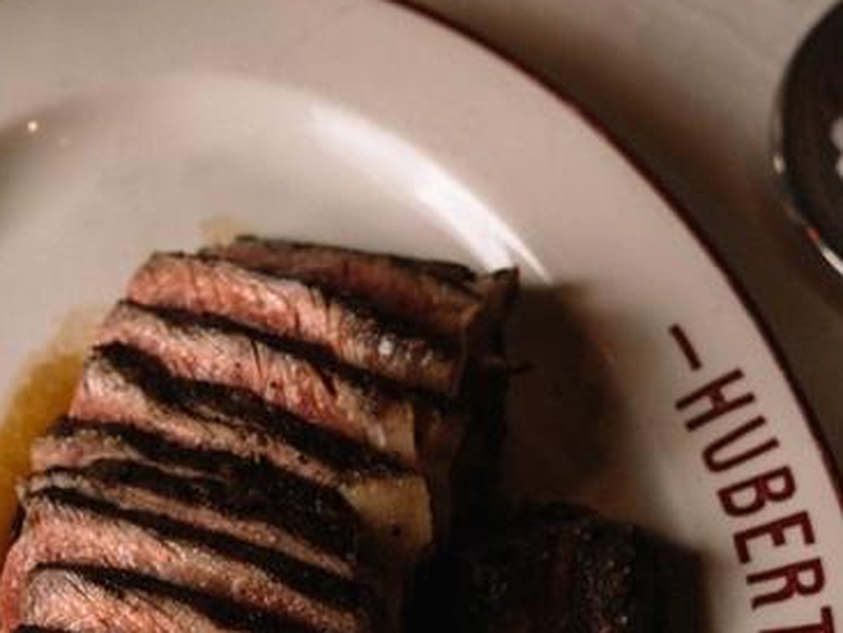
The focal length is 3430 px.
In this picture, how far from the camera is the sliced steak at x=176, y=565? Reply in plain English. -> From the viewpoint of this photo, the sliced steak at x=176, y=565 is 80.7 centimeters away.
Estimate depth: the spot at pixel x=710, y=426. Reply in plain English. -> The camera sees the spot at pixel x=710, y=426 at a depth of 85.7 centimeters.
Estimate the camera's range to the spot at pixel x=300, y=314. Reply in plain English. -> Looking through the camera, the spot at pixel x=300, y=314 is about 84.6 centimeters away.
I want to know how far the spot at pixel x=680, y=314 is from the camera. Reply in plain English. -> In this image, the depth of the spot at pixel x=680, y=314 is roughly 87.0 centimeters.
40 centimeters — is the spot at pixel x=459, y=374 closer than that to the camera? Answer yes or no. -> No
